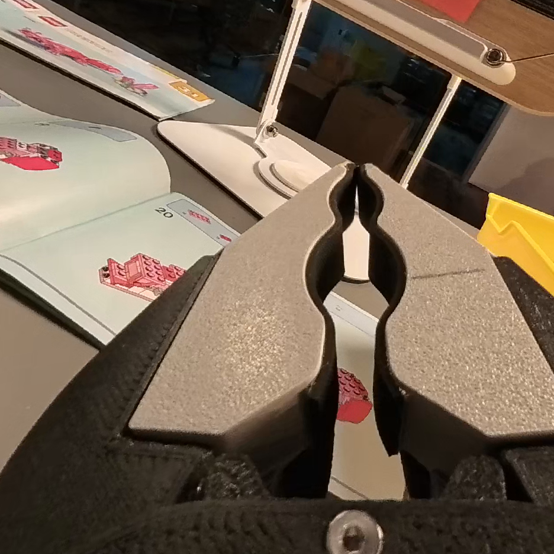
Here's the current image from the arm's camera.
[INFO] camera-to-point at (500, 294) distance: 8.2 centimetres
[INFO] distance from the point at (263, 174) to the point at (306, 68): 273.9 centimetres
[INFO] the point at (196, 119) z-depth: 45.6 centimetres
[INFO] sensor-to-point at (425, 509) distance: 5.5 centimetres
